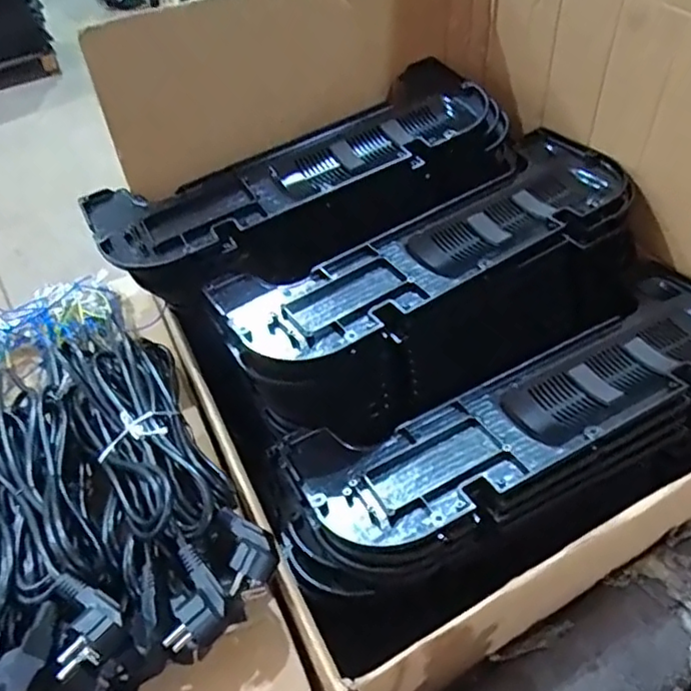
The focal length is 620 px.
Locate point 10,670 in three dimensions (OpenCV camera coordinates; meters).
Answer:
(-0.220, 0.213, 0.408)

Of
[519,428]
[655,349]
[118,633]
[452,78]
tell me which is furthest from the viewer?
[452,78]

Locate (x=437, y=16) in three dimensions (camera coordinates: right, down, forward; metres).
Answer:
(0.116, -0.415, 0.784)

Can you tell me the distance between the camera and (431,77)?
0.79 meters

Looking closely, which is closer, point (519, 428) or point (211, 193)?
point (519, 428)

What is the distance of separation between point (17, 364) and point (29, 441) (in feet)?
0.58

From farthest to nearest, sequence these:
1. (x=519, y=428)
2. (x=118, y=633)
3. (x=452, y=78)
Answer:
1. (x=452, y=78)
2. (x=519, y=428)
3. (x=118, y=633)

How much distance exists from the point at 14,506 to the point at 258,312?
0.901 ft

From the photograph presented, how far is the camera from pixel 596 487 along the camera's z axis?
0.56 meters

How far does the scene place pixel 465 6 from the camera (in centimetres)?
77.5

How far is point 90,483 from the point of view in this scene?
0.59 m

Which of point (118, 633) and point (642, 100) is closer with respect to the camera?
point (118, 633)

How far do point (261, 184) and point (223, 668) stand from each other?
48.1 centimetres

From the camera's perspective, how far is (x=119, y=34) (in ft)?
1.92

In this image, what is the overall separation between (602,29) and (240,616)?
674 mm

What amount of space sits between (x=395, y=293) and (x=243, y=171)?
0.801ft

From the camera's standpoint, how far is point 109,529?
51.5cm

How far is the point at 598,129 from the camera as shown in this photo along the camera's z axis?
28.64 inches

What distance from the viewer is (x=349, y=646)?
21.87 inches

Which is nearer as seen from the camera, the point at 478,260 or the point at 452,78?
the point at 478,260

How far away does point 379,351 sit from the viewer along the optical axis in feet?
1.94

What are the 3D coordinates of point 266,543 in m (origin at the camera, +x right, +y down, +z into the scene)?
(-0.061, 0.154, 0.483)

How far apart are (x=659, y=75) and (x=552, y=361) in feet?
1.01
